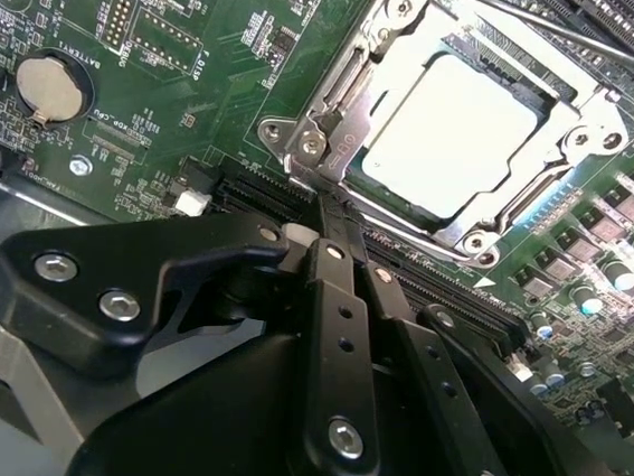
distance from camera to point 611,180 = 153 millimetres.
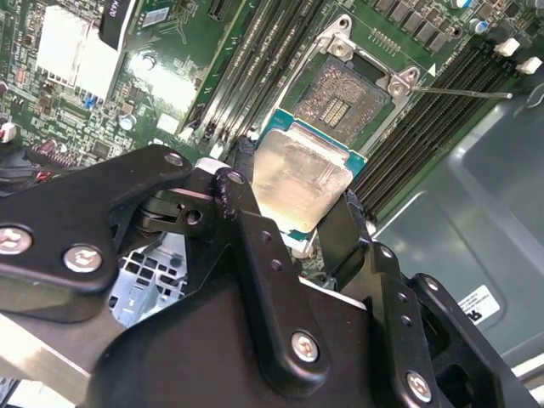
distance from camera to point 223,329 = 65 millimetres.
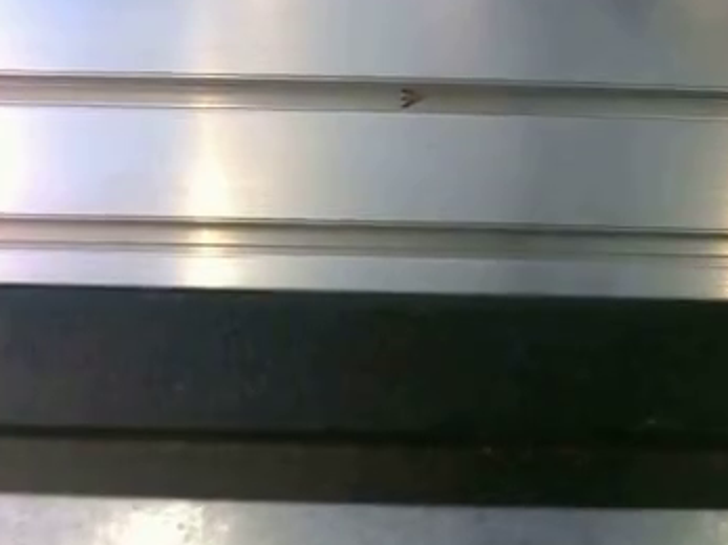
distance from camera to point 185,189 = 234 millimetres.
